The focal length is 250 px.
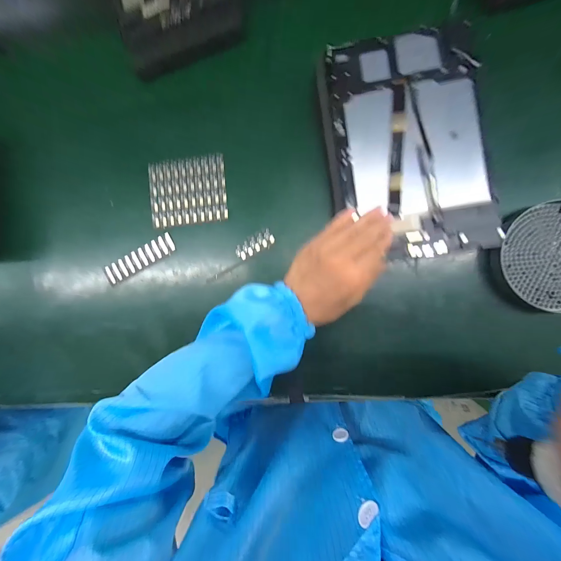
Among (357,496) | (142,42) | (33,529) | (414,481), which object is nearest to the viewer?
(33,529)

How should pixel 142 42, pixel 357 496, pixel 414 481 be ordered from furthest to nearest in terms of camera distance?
1. pixel 142 42
2. pixel 414 481
3. pixel 357 496

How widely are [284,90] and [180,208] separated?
0.637 ft

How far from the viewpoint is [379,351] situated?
0.963 feet

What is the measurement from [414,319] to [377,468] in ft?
0.523

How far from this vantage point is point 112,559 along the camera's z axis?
15.8cm

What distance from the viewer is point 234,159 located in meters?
0.315

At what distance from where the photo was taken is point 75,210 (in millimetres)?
328

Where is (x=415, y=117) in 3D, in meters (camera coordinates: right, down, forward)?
(0.143, -0.172, 0.268)

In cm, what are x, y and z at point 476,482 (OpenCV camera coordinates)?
(18.5, 19.1, 24.0)

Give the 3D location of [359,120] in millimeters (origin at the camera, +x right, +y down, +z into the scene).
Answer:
(85, -173, 274)

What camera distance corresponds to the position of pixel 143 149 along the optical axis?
325 mm

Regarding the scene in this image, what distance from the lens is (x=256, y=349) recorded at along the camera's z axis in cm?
21.8

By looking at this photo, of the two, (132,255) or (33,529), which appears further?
(132,255)

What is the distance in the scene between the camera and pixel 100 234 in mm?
326

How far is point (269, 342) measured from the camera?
0.745ft

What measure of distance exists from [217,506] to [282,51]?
1.574 feet

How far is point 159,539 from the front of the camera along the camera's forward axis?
0.589 feet

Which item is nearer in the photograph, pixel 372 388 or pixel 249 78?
pixel 372 388

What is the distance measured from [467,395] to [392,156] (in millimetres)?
261

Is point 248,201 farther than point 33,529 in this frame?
Yes

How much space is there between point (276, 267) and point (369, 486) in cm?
23.3

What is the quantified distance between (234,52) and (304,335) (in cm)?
35.3
